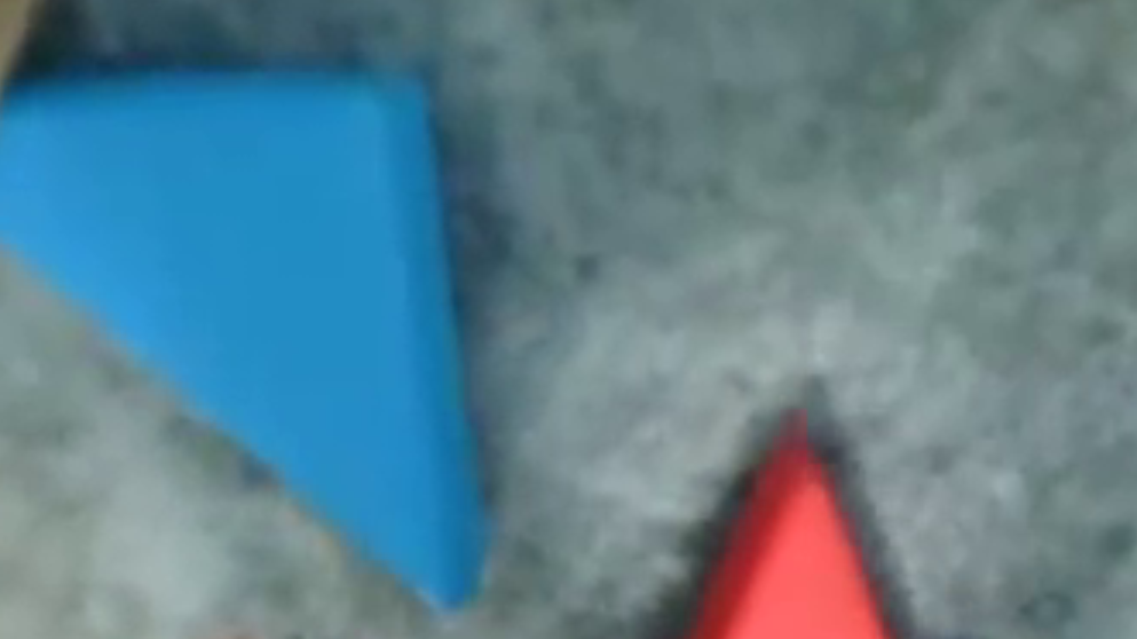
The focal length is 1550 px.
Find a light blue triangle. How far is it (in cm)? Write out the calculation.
Location: (245, 225)
Edge pixels: (190, 404), (428, 119)
Size in the image = √((428 − 190)² + (404 − 119)²) = 371 px
Actual size ≈ 2.5 cm
Depth = focal length × actual size ÷ size in the image = 1550 × 2.5 ÷ 371 = 10.4 cm
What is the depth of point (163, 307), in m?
0.099
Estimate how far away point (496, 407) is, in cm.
10.9
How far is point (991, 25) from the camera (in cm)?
9.4
